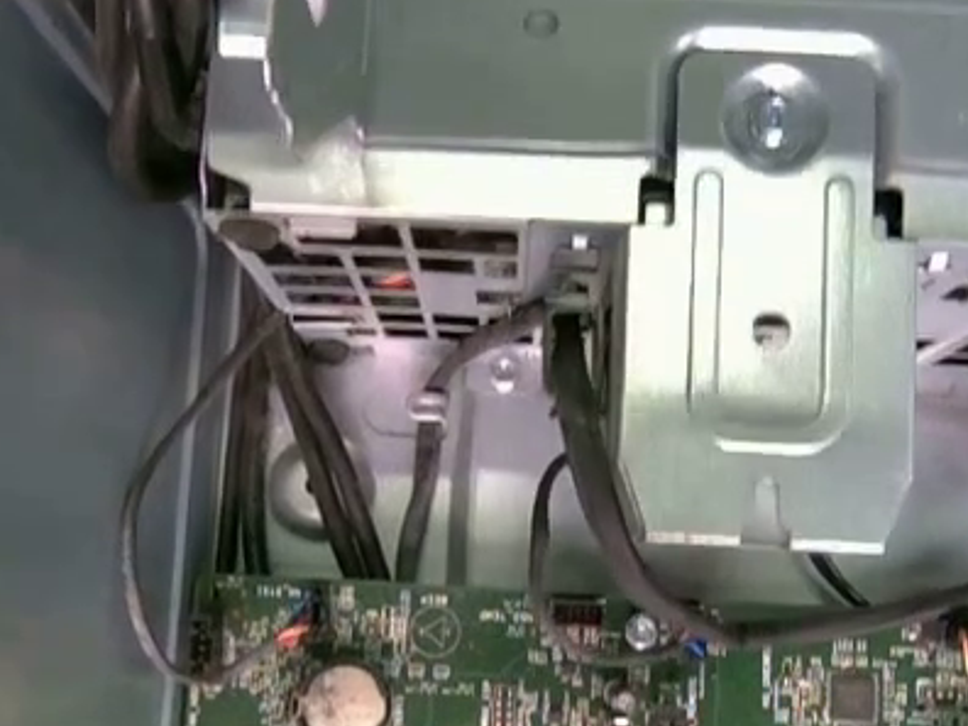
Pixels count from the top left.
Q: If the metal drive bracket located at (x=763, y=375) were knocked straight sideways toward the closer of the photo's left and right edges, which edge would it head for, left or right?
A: right
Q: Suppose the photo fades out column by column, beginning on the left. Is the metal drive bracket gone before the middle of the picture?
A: no
